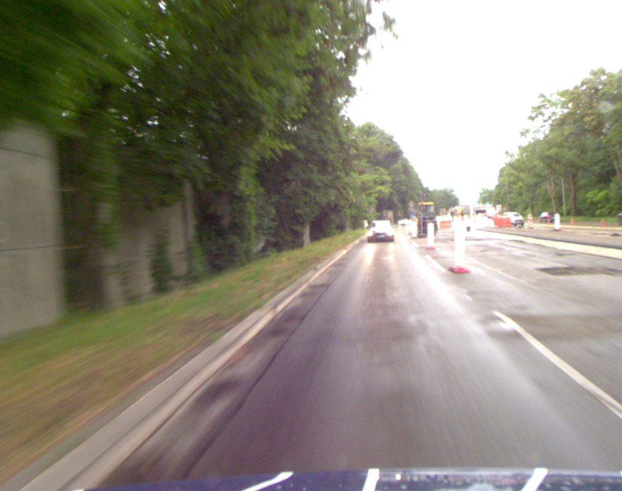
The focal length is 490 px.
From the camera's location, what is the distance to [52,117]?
15.5 ft

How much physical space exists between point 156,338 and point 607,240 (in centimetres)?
2059

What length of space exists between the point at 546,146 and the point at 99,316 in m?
60.6

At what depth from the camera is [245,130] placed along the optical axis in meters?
14.4

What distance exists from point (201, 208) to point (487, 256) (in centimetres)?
1084

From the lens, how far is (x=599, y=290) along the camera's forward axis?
30.7 feet

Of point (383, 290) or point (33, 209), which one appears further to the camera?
point (383, 290)

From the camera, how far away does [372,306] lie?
9.49 m

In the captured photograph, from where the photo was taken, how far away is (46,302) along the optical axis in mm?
8990

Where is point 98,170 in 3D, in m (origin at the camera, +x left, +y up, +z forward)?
(3.90, 1.45, 9.95)

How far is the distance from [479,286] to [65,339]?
8.00m

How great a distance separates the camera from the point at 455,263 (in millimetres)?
16055

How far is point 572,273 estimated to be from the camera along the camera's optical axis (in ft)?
42.3

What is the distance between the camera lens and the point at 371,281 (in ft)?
41.8

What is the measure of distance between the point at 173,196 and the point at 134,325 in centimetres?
469

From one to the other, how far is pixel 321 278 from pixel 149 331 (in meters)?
7.07

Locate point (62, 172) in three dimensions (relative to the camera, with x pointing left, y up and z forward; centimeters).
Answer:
(465, 143, 1021)

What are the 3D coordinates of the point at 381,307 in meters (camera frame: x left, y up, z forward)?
(-1.39, -1.13, 9.19)

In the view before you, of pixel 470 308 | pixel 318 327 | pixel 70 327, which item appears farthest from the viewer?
pixel 70 327

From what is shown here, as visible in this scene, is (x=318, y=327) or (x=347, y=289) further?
(x=347, y=289)

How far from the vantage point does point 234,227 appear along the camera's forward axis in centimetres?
1933

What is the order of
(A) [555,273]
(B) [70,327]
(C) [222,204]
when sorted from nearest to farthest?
(B) [70,327], (A) [555,273], (C) [222,204]

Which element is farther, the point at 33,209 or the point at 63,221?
the point at 63,221
